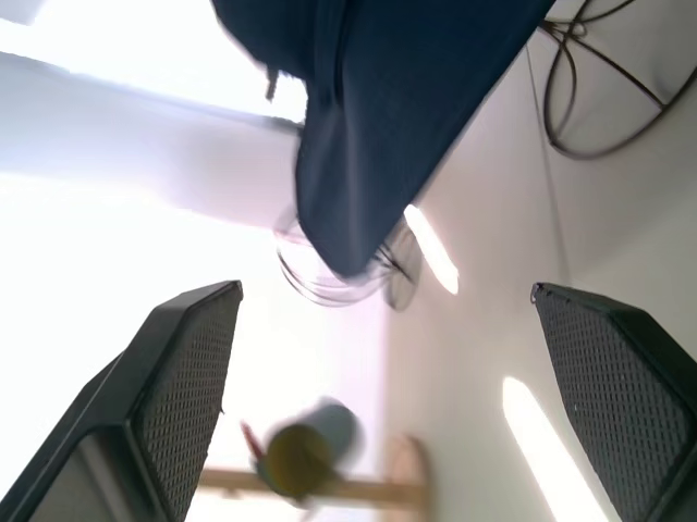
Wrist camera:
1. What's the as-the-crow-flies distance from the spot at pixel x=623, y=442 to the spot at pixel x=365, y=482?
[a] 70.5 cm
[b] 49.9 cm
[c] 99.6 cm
[b] 49.9 cm
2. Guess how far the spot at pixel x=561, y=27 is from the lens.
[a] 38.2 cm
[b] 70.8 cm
[a] 38.2 cm
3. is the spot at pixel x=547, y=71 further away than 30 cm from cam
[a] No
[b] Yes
[b] Yes
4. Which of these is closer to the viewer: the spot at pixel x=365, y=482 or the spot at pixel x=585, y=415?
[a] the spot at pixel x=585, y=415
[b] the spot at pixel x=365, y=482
[a] the spot at pixel x=585, y=415
